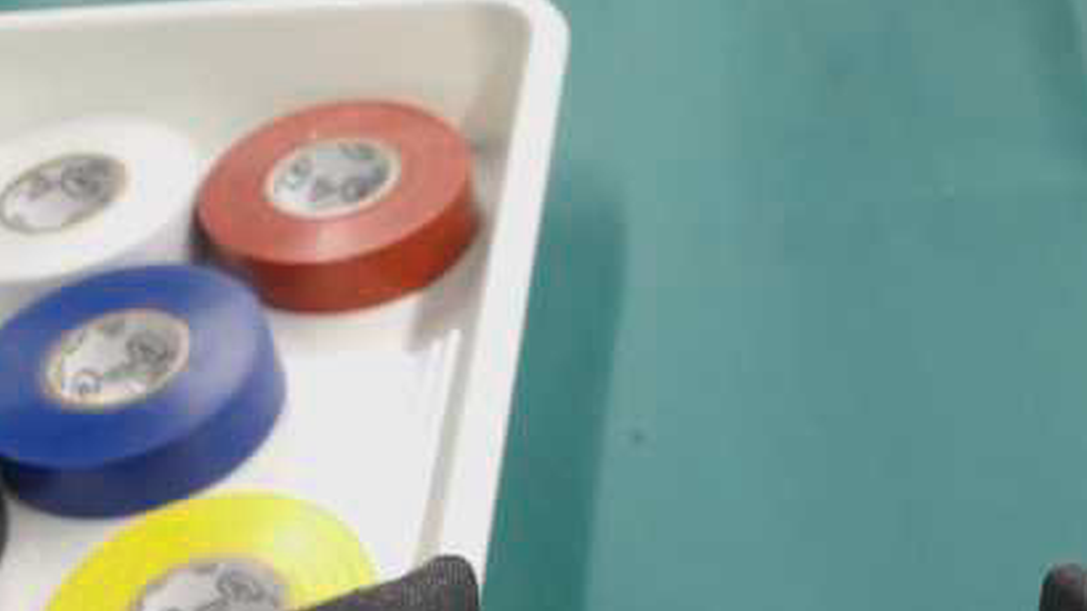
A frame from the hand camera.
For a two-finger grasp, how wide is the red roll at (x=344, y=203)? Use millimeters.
74 millimeters.
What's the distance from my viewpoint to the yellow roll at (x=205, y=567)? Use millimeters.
375 millimeters.
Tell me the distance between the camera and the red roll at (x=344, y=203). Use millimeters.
462 millimeters.
